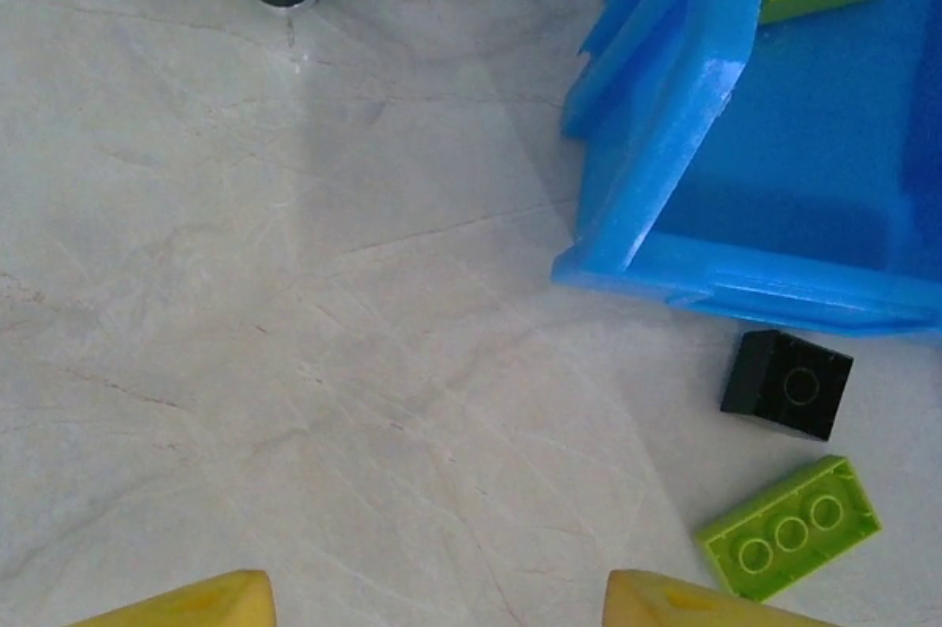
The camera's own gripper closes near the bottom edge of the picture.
For the next grasp on the black lego at pixel (789, 383), shift left or shift right?
right
Do we move right or left to line up with the green lego at pixel (789, 528)?
right
Compute the distance along the gripper's forward axis from the finger tips to the green lego at pixel (789, 528). Report lengths in centimetres.
11.4 cm
Project the fingertip-to-black lego at pixel (789, 383) vector onto the approach axis: how long is it in centimetres?
12.5 cm
